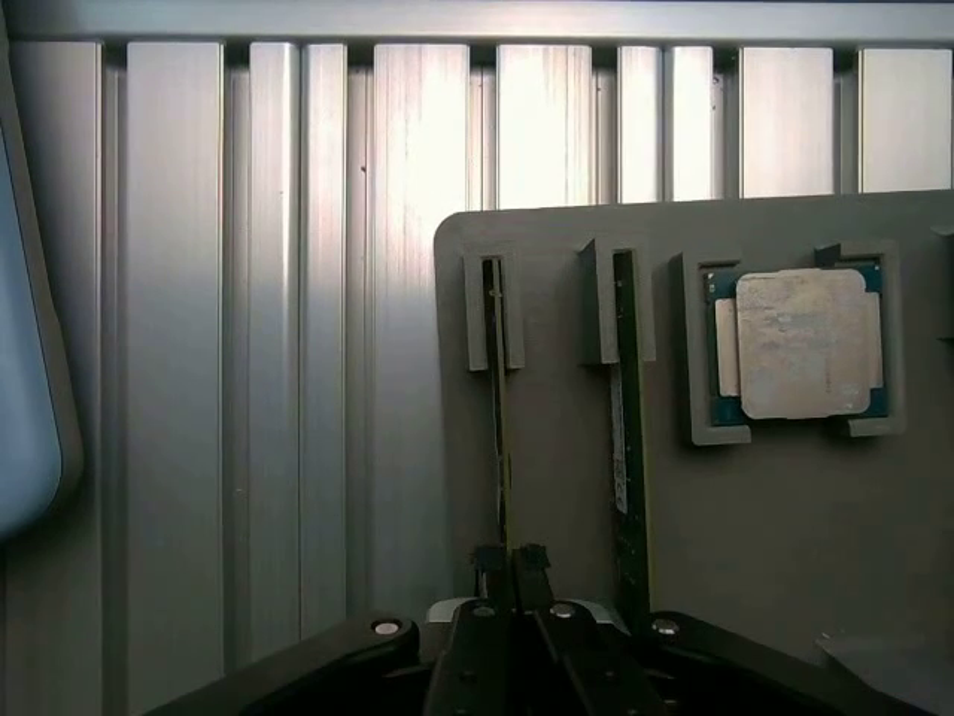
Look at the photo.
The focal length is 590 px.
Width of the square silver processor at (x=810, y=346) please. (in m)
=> 0.043 m.
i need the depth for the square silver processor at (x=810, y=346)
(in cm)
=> 16.9 cm.
